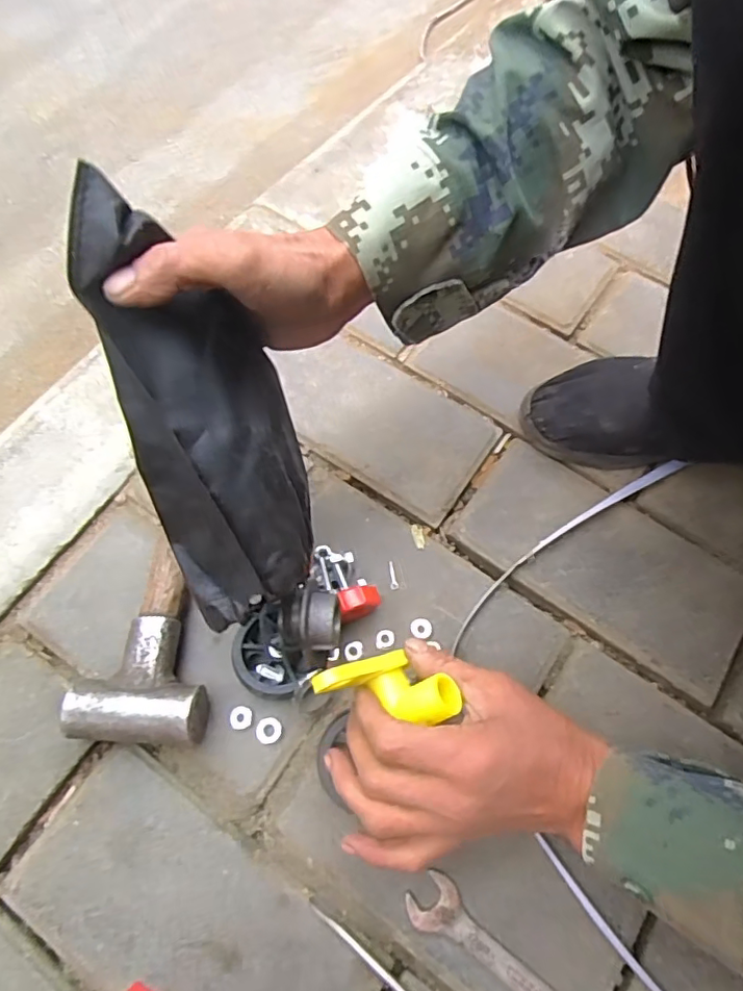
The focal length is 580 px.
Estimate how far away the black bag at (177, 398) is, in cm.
31.5
